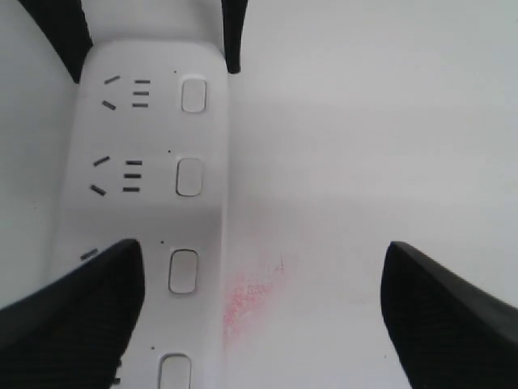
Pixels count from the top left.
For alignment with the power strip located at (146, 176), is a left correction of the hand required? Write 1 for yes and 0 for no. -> 1
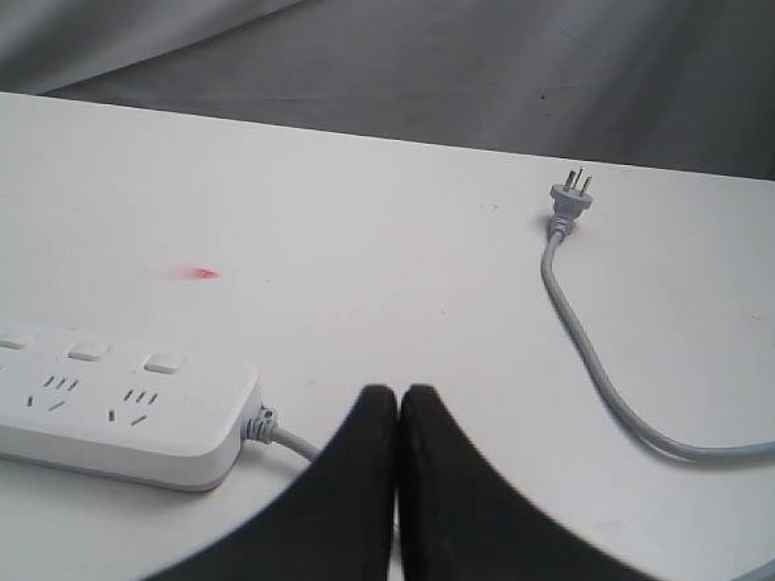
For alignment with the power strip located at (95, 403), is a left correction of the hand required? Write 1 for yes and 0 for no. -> 1
